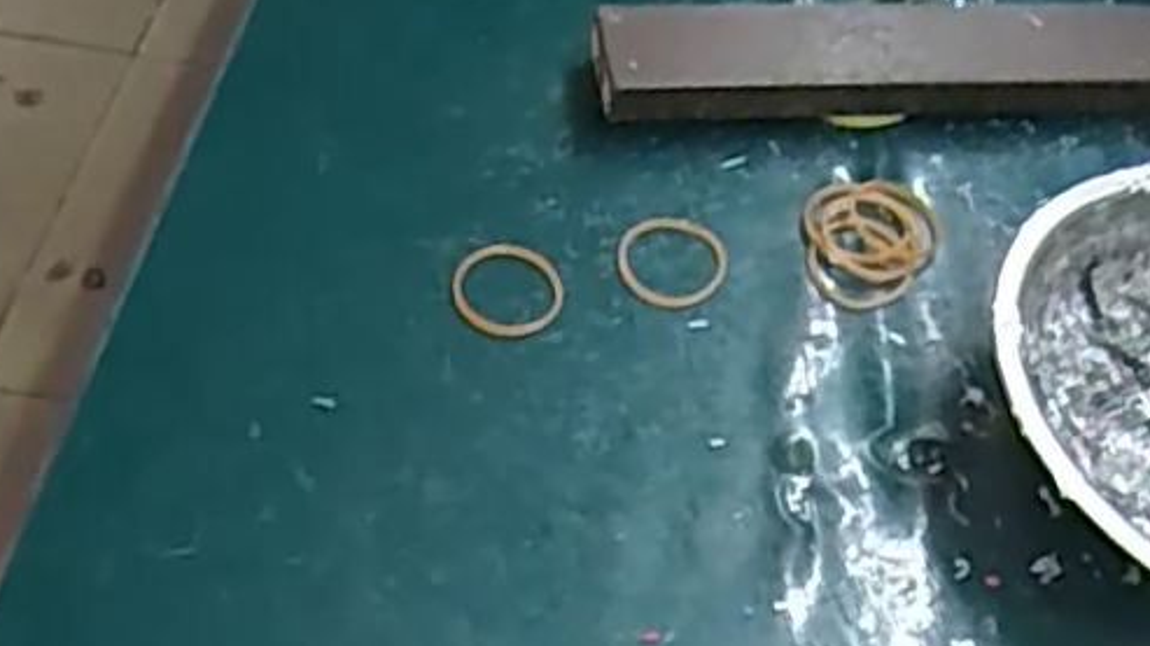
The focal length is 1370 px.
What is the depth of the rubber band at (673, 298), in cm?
37.8
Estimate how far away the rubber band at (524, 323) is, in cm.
36.7
